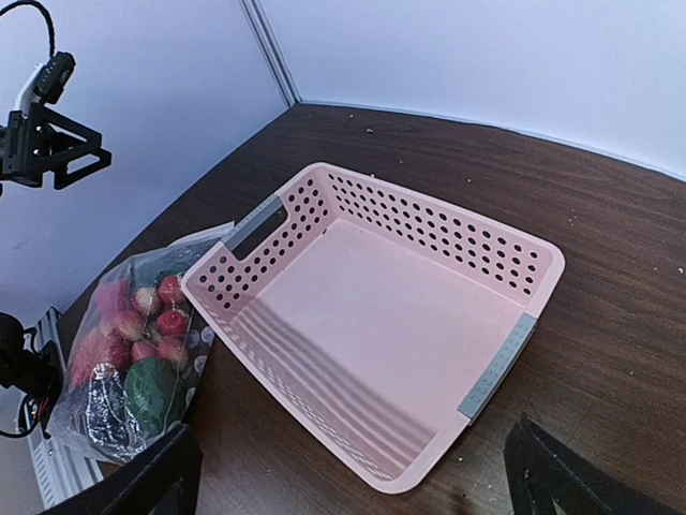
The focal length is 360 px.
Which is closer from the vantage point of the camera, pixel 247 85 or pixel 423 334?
pixel 423 334

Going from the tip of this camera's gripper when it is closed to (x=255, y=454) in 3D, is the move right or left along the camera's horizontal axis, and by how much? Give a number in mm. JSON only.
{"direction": "left", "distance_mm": 85}

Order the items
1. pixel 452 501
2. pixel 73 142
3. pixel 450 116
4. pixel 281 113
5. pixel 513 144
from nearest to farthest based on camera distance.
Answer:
1. pixel 452 501
2. pixel 73 142
3. pixel 513 144
4. pixel 450 116
5. pixel 281 113

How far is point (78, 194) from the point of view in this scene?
546mm

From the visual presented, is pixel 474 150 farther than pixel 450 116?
No

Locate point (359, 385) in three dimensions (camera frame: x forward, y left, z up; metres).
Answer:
(0.307, -0.010, -0.115)

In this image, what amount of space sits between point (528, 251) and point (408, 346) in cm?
13.4

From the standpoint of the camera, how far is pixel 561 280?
0.312 meters

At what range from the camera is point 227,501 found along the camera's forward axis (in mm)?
261

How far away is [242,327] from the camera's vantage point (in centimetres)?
38.8

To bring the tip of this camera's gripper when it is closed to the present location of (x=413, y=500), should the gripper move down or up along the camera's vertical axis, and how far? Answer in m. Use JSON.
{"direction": "down", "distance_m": 0.130}

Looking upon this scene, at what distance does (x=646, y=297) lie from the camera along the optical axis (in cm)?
26.4

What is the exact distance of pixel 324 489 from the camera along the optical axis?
25.2 cm

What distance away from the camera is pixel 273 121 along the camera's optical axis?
2.479 ft

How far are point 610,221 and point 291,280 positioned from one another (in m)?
0.374

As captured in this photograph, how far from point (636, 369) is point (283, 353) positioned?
0.331m

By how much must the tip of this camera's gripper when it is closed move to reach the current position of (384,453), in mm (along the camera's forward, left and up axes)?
(168, -27, -103)

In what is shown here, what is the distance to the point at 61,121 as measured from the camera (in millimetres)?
239

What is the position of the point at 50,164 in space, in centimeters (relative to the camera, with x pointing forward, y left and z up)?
(23.8, 26.1, 7.9)

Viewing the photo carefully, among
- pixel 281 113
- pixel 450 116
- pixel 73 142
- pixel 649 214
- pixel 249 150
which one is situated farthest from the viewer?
pixel 281 113

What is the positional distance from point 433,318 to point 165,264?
1.061 feet

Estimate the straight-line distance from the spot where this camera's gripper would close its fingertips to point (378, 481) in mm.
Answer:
110

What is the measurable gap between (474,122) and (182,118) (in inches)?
22.09

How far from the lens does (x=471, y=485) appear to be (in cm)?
22.3

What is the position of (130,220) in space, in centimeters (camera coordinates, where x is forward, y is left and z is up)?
(64.4, 44.1, 7.0)

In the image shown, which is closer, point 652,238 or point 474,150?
point 652,238

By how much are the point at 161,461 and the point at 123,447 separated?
0.941ft
